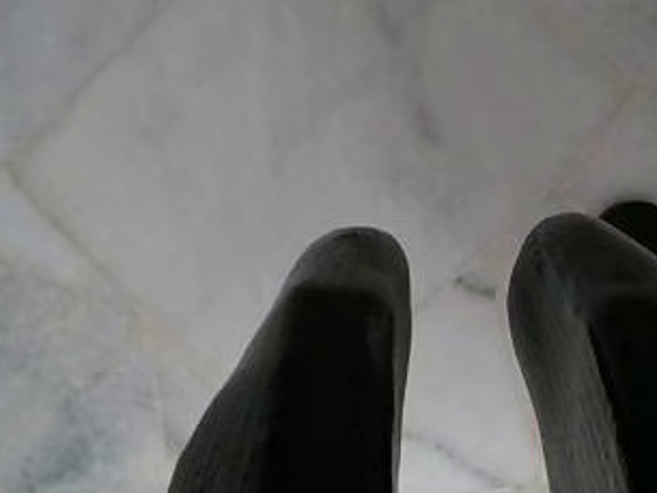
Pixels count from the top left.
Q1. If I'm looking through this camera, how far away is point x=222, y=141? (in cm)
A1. 69.6cm

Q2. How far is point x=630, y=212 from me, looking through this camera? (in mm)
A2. 630mm

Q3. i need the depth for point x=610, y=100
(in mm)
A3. 630mm

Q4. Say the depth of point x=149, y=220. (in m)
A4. 0.713m

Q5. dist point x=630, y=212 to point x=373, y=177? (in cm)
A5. 19.4cm

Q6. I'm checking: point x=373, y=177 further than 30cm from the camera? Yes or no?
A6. yes

